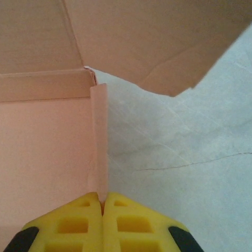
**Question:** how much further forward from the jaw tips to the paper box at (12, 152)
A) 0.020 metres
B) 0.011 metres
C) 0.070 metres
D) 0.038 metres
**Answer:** D

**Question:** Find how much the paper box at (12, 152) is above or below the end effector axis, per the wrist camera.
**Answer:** up 0.003 metres

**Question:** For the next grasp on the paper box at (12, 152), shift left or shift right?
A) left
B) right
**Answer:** A

